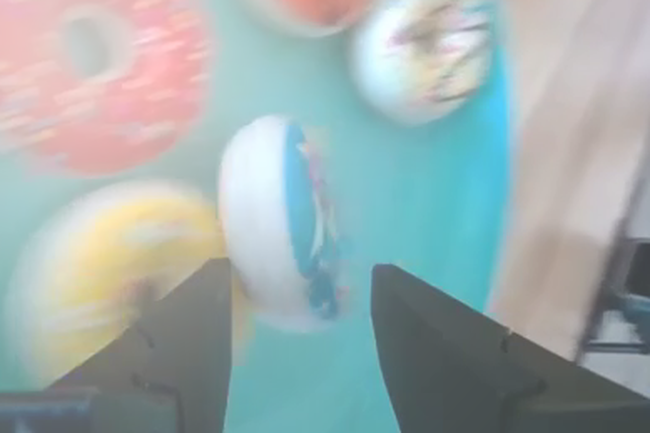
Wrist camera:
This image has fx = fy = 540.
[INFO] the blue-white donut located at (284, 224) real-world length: 4 centimeters.
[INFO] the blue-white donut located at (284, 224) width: 2 centimeters.
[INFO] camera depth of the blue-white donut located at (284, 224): 9 centimeters.
